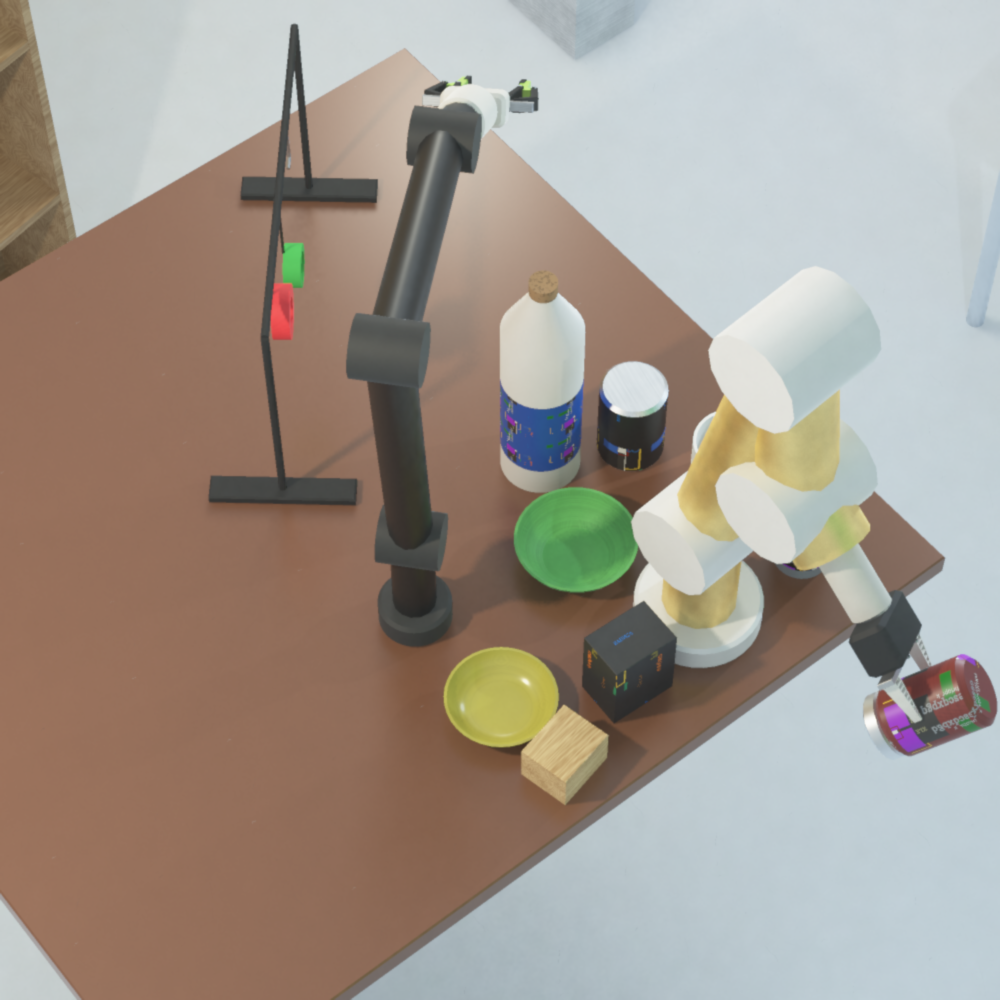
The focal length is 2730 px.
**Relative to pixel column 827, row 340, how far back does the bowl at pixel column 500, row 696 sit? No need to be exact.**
About 0.5 metres further away.

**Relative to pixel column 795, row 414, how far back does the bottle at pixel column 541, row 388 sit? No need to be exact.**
About 0.5 metres further away.

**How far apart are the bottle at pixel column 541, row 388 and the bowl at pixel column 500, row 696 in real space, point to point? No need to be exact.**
Somewhere around 0.3 metres.

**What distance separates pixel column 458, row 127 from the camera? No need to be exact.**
2.6 metres or so.

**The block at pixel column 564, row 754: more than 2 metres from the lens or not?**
Yep.

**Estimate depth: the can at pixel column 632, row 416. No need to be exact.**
About 2.9 metres.

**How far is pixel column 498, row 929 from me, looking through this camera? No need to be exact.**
I'd estimate 3.6 metres.

